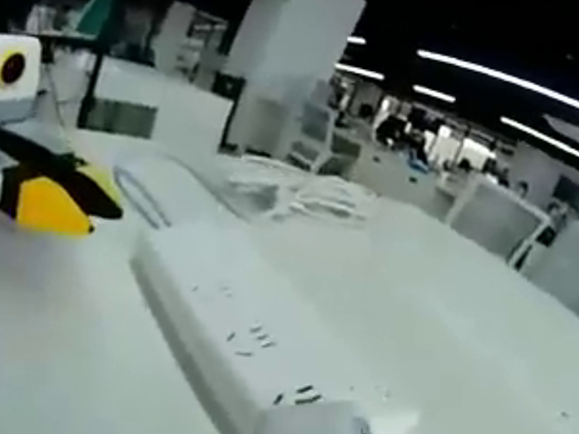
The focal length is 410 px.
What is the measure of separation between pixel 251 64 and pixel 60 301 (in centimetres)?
479.5

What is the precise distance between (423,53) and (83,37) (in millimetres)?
4373

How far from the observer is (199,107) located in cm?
212.6

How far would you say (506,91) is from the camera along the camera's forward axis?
4.333m

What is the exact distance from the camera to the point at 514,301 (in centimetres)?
60.2

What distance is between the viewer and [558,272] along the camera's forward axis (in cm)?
93.1

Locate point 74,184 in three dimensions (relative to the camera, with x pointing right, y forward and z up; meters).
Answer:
(-0.137, 0.238, 0.027)

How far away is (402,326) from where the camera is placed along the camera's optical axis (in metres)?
0.348

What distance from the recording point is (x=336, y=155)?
3269 mm

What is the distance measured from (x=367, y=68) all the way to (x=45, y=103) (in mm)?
4520

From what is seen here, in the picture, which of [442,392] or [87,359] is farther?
[442,392]

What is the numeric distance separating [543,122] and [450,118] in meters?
1.205

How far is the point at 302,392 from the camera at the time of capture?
0.568 feet

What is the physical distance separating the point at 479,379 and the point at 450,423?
0.310ft

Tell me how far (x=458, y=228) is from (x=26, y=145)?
5.522 feet

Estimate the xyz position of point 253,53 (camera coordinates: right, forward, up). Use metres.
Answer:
(-0.451, 4.634, 1.981)

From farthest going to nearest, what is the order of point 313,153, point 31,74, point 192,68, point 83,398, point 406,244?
point 192,68 > point 313,153 > point 406,244 > point 31,74 > point 83,398

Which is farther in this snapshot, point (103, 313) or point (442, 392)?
point (442, 392)

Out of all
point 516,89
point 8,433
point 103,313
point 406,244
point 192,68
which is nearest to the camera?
point 8,433

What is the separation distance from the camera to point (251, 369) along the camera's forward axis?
18.3 cm

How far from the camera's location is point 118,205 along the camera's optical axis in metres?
0.250

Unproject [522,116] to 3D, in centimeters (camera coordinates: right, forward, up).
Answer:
(279.4, 440.3, 137.7)

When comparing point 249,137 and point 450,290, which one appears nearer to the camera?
point 450,290
